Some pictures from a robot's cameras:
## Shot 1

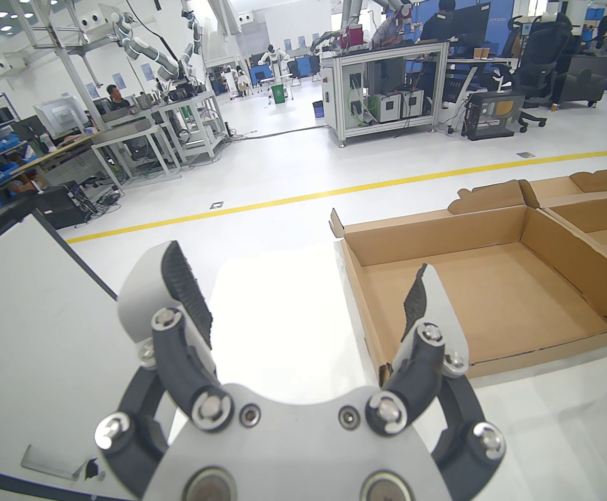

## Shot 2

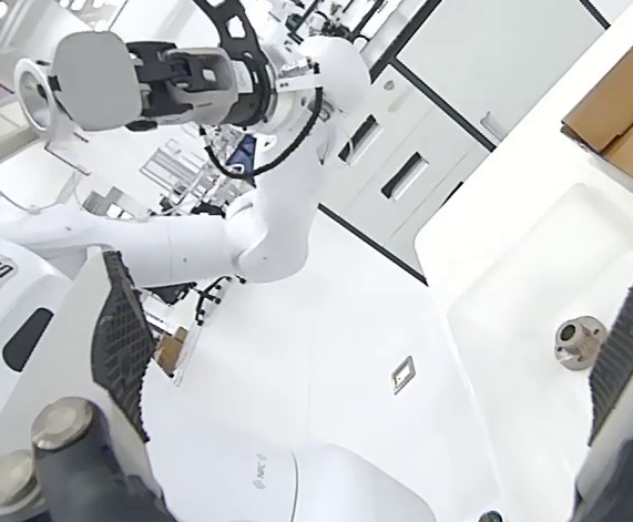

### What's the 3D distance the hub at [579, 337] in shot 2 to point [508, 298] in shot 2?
roughly 0.12 meters

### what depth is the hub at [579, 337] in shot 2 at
roughly 0.47 meters

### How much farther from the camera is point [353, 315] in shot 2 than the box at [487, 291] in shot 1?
2.57 meters

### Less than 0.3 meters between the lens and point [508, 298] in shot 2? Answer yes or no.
no

